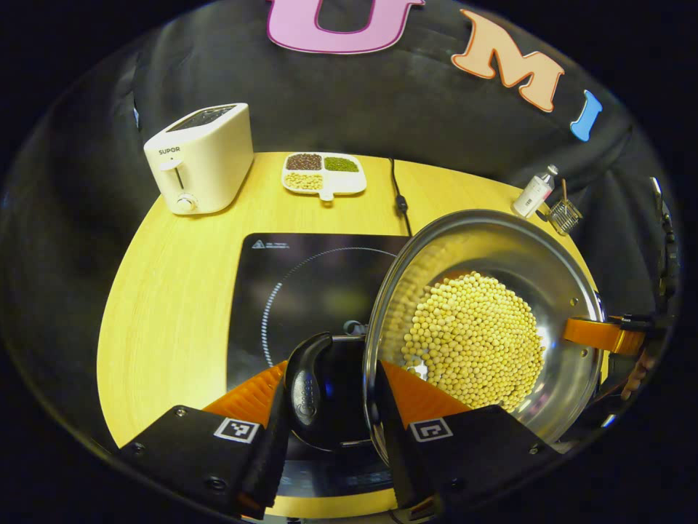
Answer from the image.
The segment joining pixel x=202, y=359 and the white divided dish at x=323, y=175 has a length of 39 cm.
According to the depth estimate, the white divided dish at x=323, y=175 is 41 cm from the camera.
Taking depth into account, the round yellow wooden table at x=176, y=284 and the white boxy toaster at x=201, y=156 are 20 cm apart.
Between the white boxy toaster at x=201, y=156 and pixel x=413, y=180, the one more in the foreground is the white boxy toaster at x=201, y=156.
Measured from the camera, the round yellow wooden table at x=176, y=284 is 24 cm away.
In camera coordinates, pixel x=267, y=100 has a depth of 35 cm.
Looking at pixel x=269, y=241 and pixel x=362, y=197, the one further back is pixel x=362, y=197.
